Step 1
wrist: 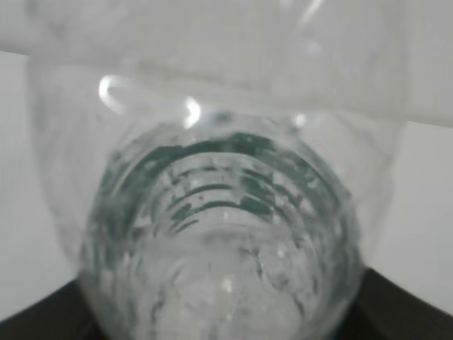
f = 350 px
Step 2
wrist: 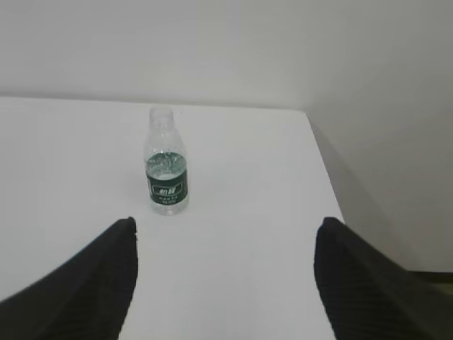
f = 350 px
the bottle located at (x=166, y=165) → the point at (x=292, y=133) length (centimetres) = 33.3
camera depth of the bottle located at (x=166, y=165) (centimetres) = 46.9
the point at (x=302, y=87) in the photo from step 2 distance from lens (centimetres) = 75.1
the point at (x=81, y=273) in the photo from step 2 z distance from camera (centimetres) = 8.3
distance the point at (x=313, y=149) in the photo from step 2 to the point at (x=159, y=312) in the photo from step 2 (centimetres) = 41.3
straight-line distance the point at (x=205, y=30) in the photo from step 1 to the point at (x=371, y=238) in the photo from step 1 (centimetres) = 25.2
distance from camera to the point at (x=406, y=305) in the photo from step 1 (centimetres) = 6.9
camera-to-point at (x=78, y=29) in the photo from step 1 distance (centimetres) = 38.2
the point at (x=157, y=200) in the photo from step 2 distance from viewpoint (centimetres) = 50.6
